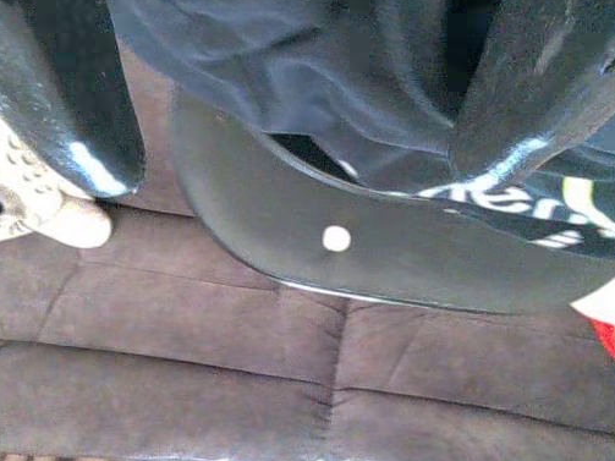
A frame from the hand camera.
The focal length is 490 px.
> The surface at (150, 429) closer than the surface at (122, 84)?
nope
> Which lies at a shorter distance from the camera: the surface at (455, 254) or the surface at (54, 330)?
the surface at (455, 254)
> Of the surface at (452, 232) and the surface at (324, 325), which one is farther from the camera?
the surface at (324, 325)
